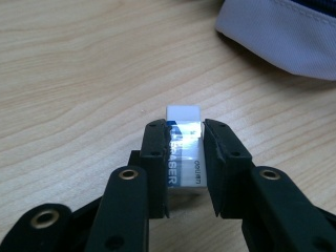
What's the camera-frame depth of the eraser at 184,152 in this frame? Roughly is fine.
The camera is 10 cm from the eraser at 184,152.
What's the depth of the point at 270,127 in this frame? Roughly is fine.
The camera is 13 cm from the point at 270,127.
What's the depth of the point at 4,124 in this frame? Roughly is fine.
The camera is 12 cm from the point at 4,124.
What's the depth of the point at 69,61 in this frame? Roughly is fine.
The camera is 15 cm from the point at 69,61.
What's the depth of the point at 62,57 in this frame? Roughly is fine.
The camera is 15 cm from the point at 62,57.
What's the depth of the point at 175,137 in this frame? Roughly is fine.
The camera is 10 cm from the point at 175,137.
